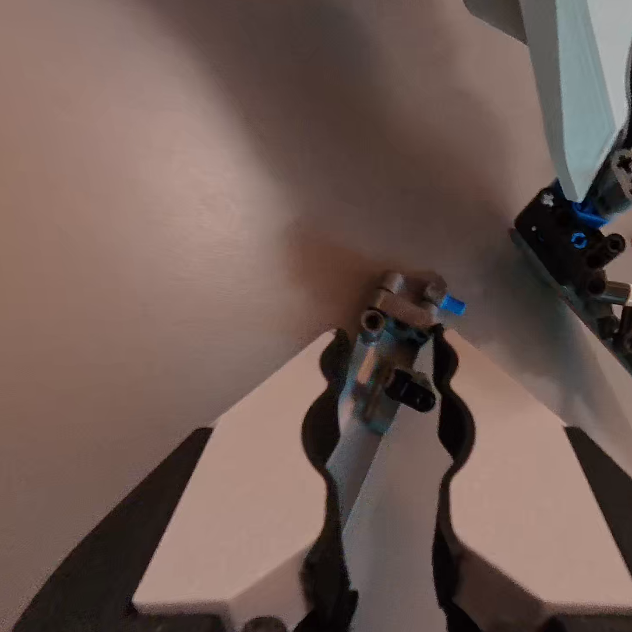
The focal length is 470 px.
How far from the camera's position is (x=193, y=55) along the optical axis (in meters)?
0.177

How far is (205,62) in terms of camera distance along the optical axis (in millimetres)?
177

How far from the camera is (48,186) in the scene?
154mm

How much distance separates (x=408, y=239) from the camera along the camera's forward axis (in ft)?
0.574

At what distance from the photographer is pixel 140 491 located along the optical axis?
0.265ft

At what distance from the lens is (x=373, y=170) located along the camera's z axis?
0.590 feet

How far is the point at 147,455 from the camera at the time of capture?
13.7 centimetres

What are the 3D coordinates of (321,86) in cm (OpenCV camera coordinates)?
(0.5, -8.0, 18.5)

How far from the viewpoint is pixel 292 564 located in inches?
2.53

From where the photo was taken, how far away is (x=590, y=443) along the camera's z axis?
0.260ft
